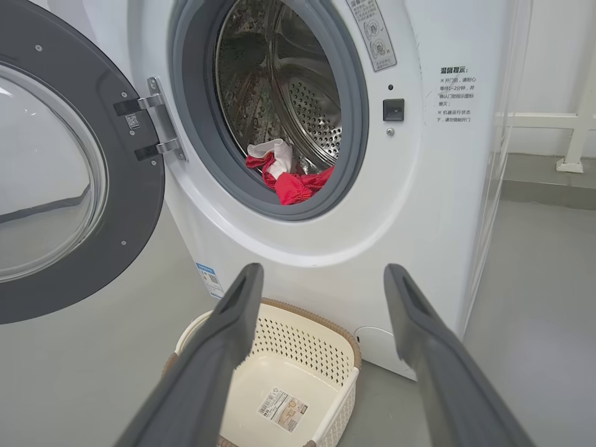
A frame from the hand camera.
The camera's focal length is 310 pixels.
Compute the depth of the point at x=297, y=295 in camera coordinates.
Roughly 0.563 m.
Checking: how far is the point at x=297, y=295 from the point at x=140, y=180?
Roughly 0.341 m.
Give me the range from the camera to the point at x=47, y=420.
Roughly 0.598 m.
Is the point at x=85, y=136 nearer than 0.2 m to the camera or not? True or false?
False.
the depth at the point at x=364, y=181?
Roughly 0.387 m.
